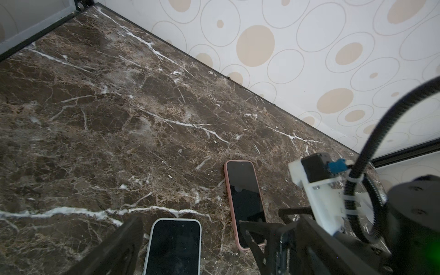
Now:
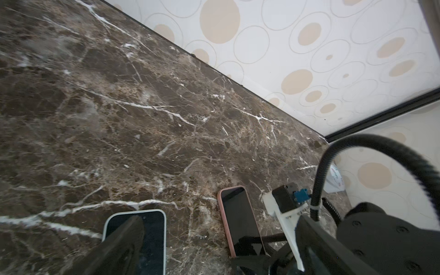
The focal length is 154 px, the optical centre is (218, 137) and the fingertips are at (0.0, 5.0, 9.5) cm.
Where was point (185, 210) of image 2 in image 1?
[218, 223]
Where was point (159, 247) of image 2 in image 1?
[195, 256]
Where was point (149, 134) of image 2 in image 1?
[189, 149]
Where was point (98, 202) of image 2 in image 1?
[147, 206]
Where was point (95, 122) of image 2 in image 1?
[149, 137]
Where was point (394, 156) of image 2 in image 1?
out of view
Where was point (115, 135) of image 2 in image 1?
[163, 148]
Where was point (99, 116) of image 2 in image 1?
[151, 132]
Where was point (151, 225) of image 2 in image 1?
[188, 234]
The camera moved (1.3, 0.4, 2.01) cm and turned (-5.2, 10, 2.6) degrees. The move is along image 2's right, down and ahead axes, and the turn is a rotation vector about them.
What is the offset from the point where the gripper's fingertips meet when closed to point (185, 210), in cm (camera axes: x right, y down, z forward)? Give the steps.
In image 1: (218, 223)
Lens distortion: small
Without the rotation = (218, 223) rotated by (5.2, -10, -2.6) degrees = (195, 207)
Disparity in x = 195 - 185 = 10 px
Pixels from centre = 195 - 218 = -23 px
Depth = (focal length * move right - pixels from centre * move ahead) / disparity = (154 * 1.3 - (-23) * 2.01) / 10 = (200.2 - (-46.23)) / 10 = 246.43 / 10 = 24.6 cm
Right of the camera ≈ -5.2 cm
Down from the camera ≈ 10.9 cm
From the fingertips = (right, down, depth) - fingertips = (-5.2, 10.9, 24.6) - (0.0, 5.0, 9.5) = (-5.2, 5.9, 15.1) cm
Between the fingers? no
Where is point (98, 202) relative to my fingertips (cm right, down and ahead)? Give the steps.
In image 1: (147, 206)
Lens distortion: small
Without the rotation = (147, 206) rotated by (5.2, -10, -2.6) degrees = (118, 200)
Disparity in x = 118 - 98 = 20 px
Pixels from centre = 118 - 218 = -100 px
Depth = (focal length * move right - pixels from centre * move ahead) / disparity = (154 * 1.3 - (-100) * 2.01) / 20 = (200.2 - (-201)) / 20 = 401.2 / 20 = 20.1 cm
Right of the camera ≈ -15.7 cm
Down from the camera ≈ 8.0 cm
From the fingertips = (right, down, depth) - fingertips = (-15.7, 8.0, 20.1) - (0.0, 5.0, 9.5) = (-15.7, 3.0, 10.6) cm
Between the fingers? no
